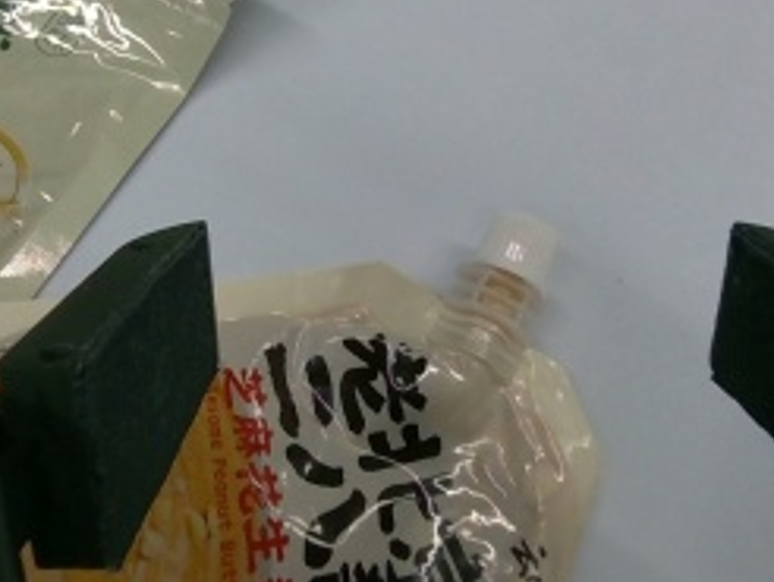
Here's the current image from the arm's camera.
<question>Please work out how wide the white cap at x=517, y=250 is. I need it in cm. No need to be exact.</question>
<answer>2 centimeters wide.</answer>
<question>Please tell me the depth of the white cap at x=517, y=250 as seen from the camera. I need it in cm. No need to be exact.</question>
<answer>It's about 18 centimeters away.</answer>
